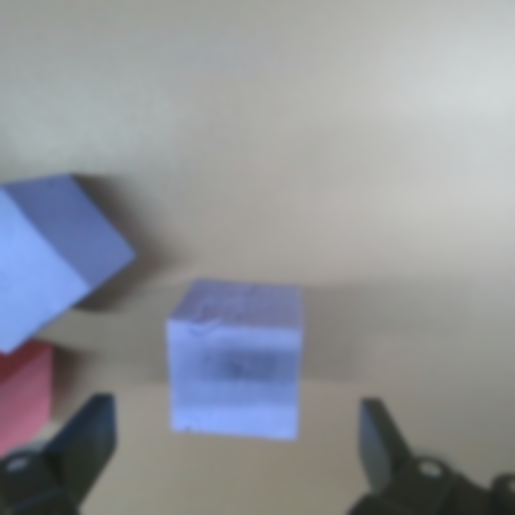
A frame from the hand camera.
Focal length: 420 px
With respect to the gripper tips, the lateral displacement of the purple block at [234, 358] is 3 mm left.
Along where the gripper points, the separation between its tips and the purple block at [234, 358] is 28 mm.
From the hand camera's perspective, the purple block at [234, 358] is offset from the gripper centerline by 16 mm up.
